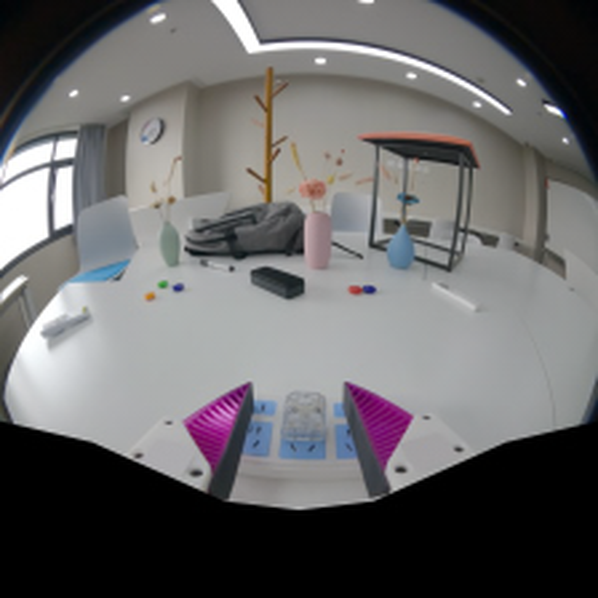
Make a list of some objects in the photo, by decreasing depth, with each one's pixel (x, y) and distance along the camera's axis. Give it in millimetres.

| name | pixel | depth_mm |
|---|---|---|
| wall clock | [150, 132] | 1788 |
| wooden coat rack | [270, 148] | 1127 |
| gray backpack | [262, 228] | 731 |
| green vase | [169, 244] | 666 |
| blue vase | [401, 246] | 632 |
| pink vase | [316, 225] | 599 |
| black case | [281, 284] | 476 |
| clear plastic box | [303, 412] | 152 |
| white power strip | [273, 465] | 148 |

